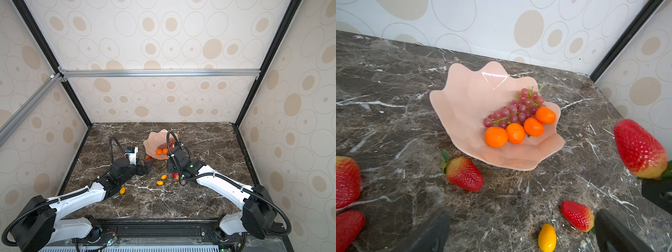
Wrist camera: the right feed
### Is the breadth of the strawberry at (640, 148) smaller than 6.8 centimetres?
yes

